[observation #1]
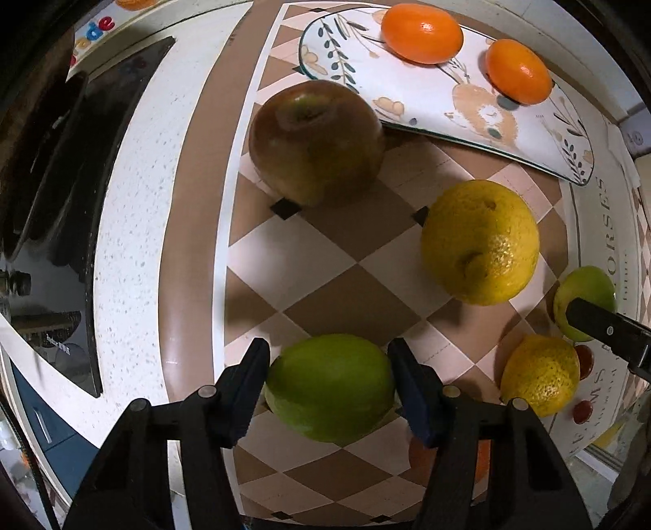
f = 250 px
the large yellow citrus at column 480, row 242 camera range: 8.1 cm
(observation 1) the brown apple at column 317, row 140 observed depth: 8.7 cm
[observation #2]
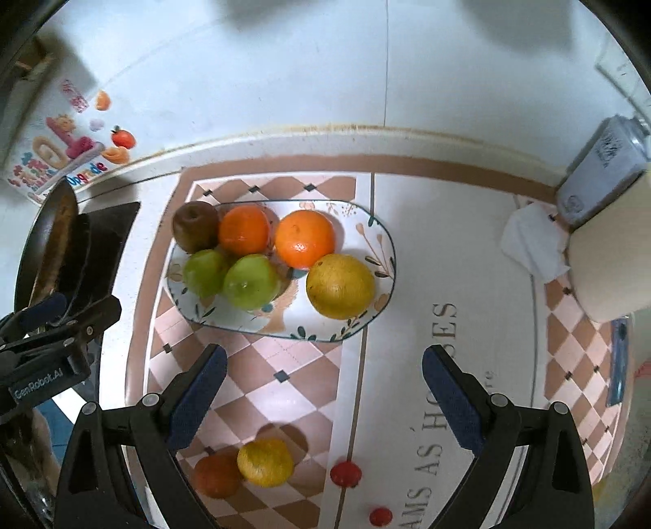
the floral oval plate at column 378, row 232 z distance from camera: 26.3 cm
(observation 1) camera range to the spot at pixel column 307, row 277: 13.7 cm
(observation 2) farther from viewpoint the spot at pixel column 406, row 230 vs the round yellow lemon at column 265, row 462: the spot at pixel column 406, row 230
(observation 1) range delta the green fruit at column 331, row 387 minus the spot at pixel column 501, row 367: -4.8 cm
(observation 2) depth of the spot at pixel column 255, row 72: 21.6 cm
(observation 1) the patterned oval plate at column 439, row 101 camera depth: 13.1 cm
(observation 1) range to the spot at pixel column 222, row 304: 13.7 cm
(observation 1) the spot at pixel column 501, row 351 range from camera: 13.1 cm
